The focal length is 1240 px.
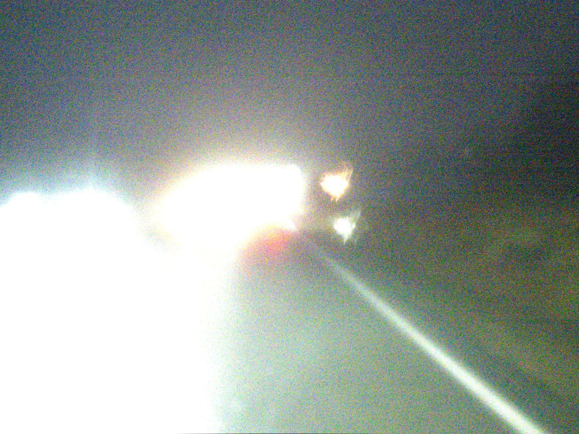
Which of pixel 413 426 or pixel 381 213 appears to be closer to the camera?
pixel 413 426

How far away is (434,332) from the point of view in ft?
45.7

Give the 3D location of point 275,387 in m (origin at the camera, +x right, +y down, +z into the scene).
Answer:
(-0.11, 1.37, 10.07)

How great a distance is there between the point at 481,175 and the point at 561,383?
2719 cm

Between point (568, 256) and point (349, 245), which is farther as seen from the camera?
point (349, 245)

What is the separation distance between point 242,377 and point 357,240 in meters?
33.3

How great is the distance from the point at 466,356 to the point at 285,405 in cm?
292

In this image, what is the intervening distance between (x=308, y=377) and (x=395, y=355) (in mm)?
1585

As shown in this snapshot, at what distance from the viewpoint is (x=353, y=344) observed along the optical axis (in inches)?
519

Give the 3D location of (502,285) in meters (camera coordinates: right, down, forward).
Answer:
(4.19, 1.34, 24.47)

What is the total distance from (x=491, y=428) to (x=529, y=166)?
26.5m

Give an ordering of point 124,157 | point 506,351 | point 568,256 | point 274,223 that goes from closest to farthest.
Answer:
point 506,351
point 568,256
point 274,223
point 124,157

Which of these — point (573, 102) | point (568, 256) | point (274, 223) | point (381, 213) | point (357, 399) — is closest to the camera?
point (357, 399)

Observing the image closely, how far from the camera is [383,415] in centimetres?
878

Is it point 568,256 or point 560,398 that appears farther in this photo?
point 568,256

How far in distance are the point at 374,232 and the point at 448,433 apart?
35578 mm

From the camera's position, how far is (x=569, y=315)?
63.8ft

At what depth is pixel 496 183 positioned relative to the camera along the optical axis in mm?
37434

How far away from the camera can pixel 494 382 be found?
10458 mm

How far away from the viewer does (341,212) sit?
43.8m

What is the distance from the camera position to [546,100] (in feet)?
110

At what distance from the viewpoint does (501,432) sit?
27.3 ft

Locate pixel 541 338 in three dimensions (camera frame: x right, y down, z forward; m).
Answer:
(2.86, 1.37, 14.13)
